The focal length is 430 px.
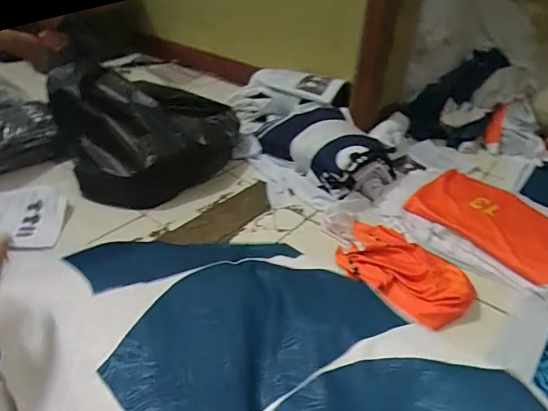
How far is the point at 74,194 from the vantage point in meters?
1.11

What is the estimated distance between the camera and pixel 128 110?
1.19 metres

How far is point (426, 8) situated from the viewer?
1.47 meters

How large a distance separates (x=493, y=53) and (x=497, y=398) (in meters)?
1.47

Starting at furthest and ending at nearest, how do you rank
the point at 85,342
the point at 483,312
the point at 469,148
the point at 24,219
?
the point at 469,148, the point at 24,219, the point at 483,312, the point at 85,342

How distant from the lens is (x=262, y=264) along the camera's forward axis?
76.7 cm

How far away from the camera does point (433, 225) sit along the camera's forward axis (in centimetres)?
106.7

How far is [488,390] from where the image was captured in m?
0.51

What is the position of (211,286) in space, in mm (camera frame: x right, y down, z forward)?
(-102, 134, 707)

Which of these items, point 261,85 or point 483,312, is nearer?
point 483,312

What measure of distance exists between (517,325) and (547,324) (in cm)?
5.6

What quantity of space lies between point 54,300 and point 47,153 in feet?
2.51

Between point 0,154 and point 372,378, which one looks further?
point 0,154

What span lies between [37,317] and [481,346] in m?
0.75

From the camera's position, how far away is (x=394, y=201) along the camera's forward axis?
1174mm

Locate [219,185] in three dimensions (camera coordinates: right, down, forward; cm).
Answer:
(-15.6, -5.7, 122.9)

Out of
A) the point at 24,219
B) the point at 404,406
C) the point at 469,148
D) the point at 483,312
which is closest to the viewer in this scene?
the point at 404,406

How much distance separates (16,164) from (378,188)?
1.03 m

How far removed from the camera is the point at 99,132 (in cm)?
117.9

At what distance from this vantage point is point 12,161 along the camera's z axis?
1.23 meters

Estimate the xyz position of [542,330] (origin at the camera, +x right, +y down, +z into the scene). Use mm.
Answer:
(526, 245, 837)

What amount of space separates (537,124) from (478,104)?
0.20 meters

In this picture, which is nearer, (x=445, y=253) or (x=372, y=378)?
(x=372, y=378)
